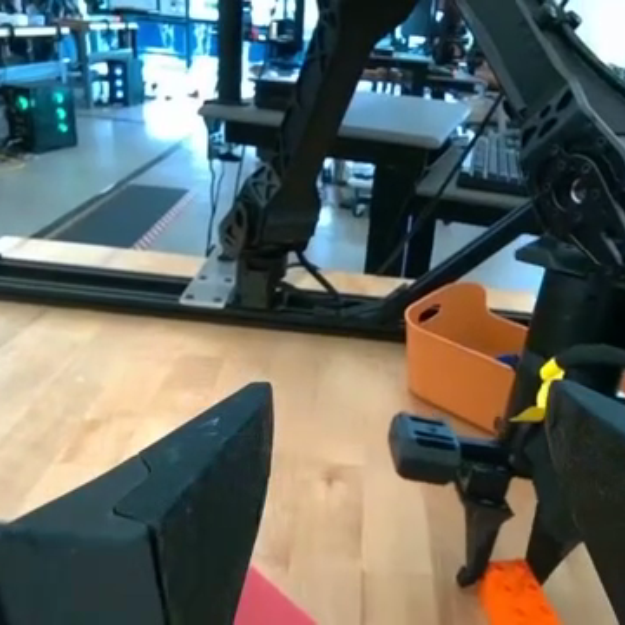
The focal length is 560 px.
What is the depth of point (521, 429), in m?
0.313
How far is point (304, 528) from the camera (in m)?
0.389
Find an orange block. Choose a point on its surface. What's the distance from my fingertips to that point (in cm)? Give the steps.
Where the fingertips would meet: pixel (405, 416), depth ≈ 11.0 cm
Orange block: pixel (513, 598), depth ≈ 33.2 cm
Forward = object depth - fingertip depth = 33.2 - 11.0 = 22.2 cm
Right of the fingertips ≈ 8.5 cm
Down from the fingertips ≈ 14.8 cm
Distance = √(forward² + right² + down²) = √(22.2² + 8.5² + 14.8²) = 28.0 cm
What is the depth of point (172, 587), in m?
0.066
